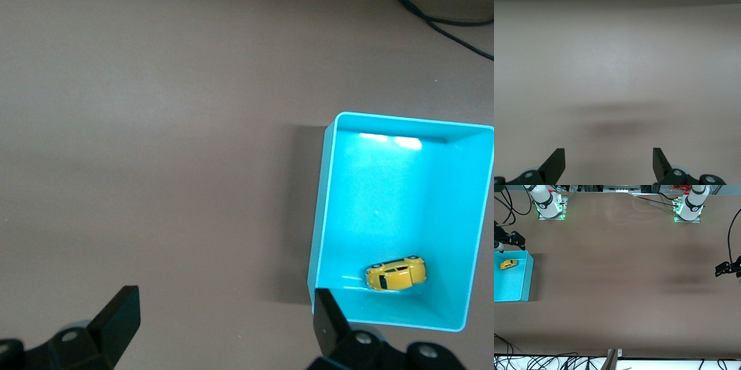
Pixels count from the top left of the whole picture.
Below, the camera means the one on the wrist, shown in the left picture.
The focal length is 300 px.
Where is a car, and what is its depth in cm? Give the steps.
Position in the image: (395, 274)
Edges: (366, 282), (425, 269)
Size in pixels = sqrt((425 - 366)^2 + (282 - 269)^2) = 60 px
True size: about 10.6 cm
Depth = focal length * true size / size in pixels = 300 * 10.6 / 60 = 53.0 cm
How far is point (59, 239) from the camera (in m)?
0.56
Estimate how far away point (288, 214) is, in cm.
55.1
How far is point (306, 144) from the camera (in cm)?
54.0
